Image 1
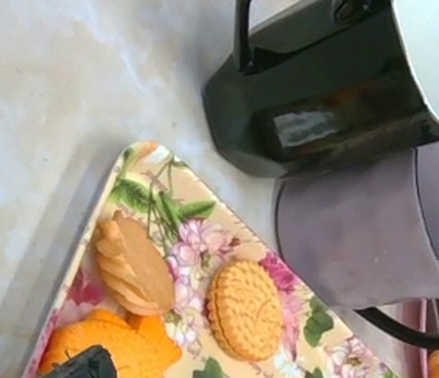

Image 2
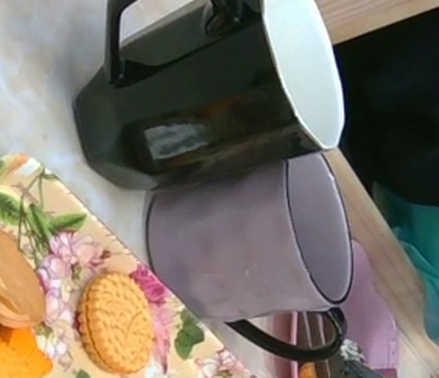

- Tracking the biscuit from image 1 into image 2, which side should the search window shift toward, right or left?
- Left
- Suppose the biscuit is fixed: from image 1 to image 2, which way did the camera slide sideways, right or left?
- Right
